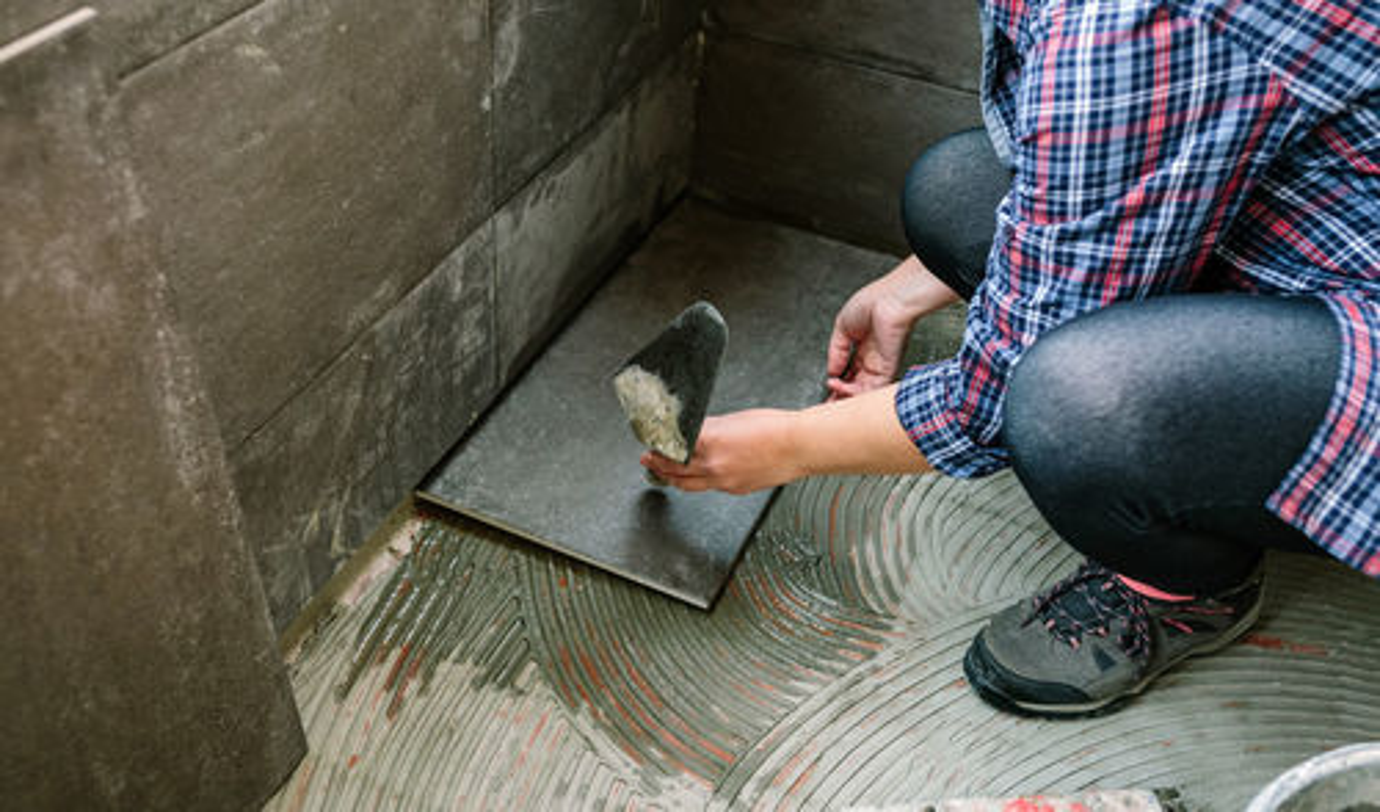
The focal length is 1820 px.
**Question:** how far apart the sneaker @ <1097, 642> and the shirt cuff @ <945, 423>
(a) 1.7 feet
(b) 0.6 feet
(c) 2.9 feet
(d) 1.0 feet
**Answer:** (d)

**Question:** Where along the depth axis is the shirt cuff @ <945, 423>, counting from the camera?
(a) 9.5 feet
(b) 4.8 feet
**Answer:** (b)

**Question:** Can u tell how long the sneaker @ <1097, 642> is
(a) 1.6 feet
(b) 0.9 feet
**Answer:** (b)

